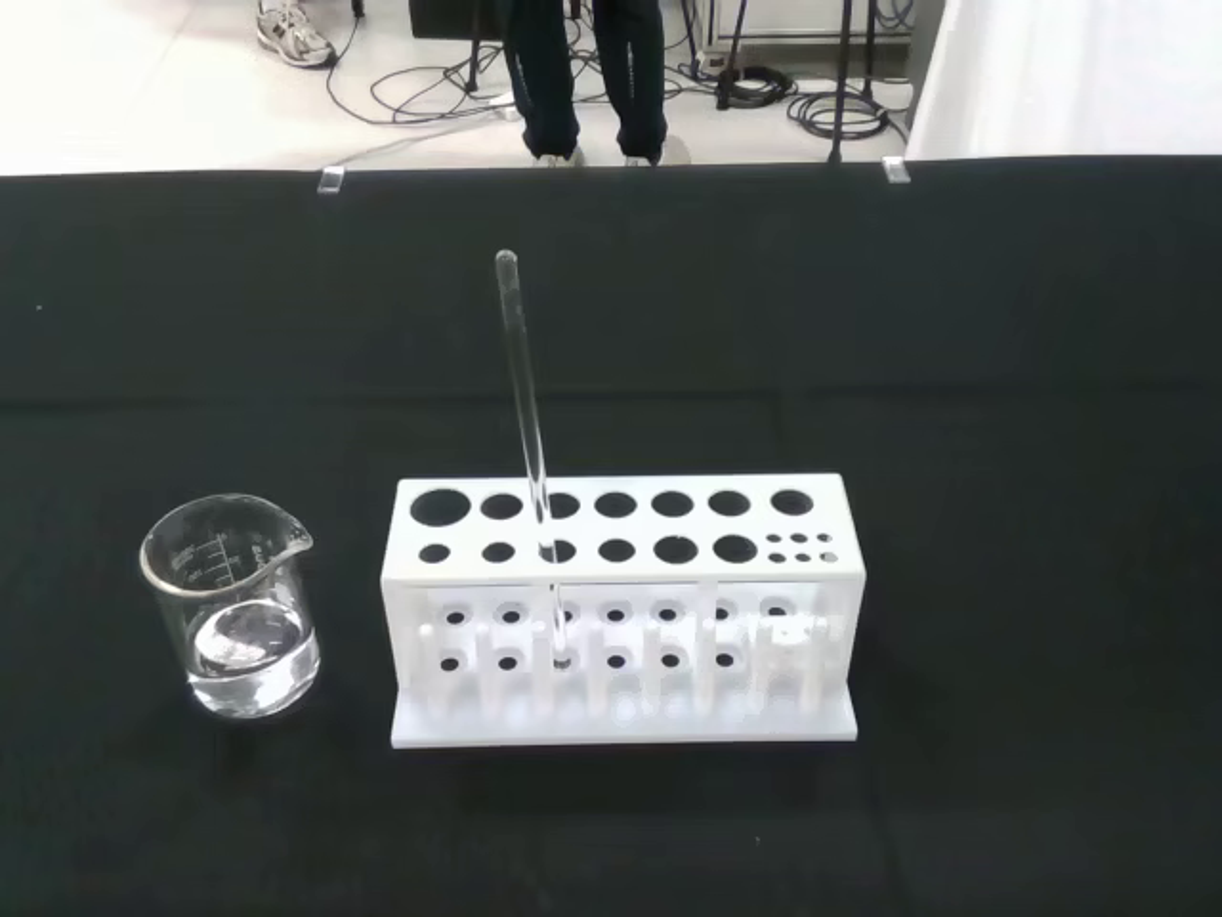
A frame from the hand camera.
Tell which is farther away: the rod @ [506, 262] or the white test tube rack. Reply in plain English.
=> Of the rod @ [506, 262] and the white test tube rack, the more distant from the viewpoint is the white test tube rack.
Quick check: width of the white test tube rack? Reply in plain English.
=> In reality, the white test tube rack is 13.1 cm wide.
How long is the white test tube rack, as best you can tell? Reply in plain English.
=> The physical length of the white test tube rack comes to roughly 22.6 cm.
